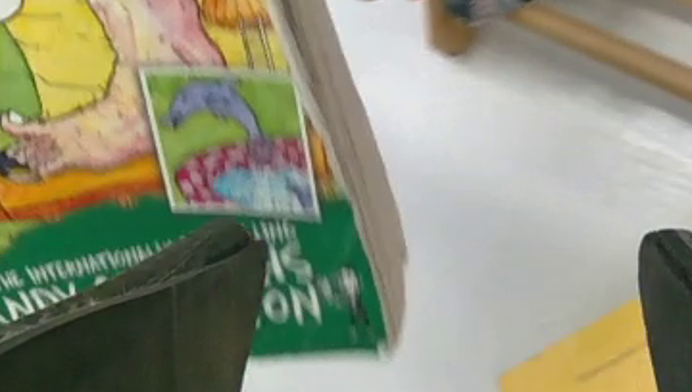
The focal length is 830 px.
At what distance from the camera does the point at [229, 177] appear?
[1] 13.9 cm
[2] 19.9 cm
2

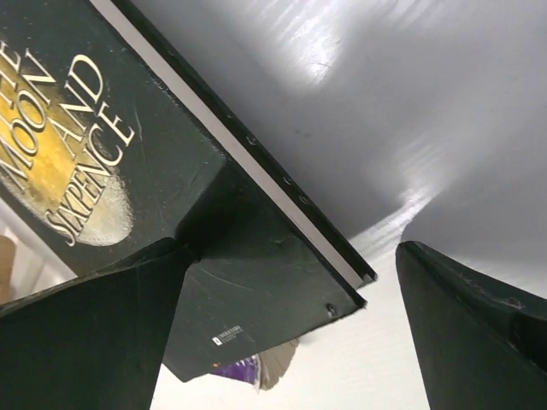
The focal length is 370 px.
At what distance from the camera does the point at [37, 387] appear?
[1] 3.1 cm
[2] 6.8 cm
2

